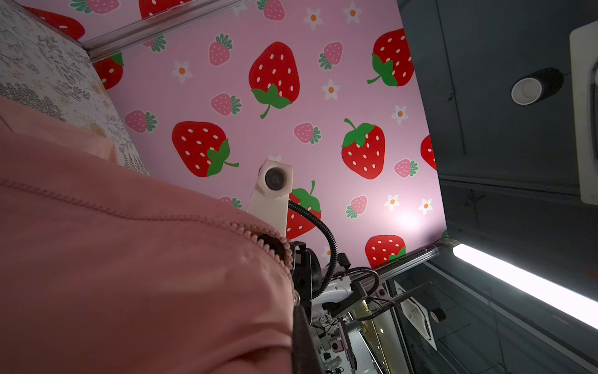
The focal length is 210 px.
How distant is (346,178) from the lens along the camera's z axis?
75.5cm

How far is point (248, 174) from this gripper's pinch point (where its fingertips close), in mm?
651

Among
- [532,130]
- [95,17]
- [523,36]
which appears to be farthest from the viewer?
[532,130]

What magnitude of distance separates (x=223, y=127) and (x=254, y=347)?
694mm

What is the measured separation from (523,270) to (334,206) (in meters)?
0.555

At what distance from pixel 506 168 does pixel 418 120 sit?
2052mm

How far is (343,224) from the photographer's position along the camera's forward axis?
0.788 metres

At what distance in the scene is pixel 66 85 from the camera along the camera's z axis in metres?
0.448

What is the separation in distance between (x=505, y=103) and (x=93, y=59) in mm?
2781

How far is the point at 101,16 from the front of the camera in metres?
0.528

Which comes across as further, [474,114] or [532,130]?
[474,114]

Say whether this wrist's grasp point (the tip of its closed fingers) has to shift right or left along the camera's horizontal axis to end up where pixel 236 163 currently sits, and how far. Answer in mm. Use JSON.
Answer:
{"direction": "left", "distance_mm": 183}

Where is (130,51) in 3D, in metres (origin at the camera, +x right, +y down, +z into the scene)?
(-0.477, -0.405, 0.623)

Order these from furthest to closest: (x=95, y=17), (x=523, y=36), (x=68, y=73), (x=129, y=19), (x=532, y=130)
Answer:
(x=532, y=130)
(x=523, y=36)
(x=129, y=19)
(x=95, y=17)
(x=68, y=73)

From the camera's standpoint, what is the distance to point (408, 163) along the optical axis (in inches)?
30.05

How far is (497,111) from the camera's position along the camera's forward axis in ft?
6.292

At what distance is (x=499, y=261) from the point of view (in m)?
0.643

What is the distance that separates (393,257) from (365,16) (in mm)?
807

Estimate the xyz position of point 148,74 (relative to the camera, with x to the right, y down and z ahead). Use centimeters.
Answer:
(-43.4, -34.9, 63.7)

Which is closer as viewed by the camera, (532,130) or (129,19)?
(129,19)

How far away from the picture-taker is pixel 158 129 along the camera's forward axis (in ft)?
2.176

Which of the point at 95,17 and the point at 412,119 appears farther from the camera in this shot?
the point at 412,119

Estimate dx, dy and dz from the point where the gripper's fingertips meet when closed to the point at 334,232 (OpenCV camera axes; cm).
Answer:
(16.5, 7.8, 69.7)

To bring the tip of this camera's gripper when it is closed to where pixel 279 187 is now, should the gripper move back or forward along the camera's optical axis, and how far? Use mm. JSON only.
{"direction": "forward", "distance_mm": 90}

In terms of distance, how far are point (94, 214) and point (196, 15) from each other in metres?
0.755

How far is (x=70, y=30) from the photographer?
52.7cm

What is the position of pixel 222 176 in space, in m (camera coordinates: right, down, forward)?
(-0.232, -0.061, 0.709)
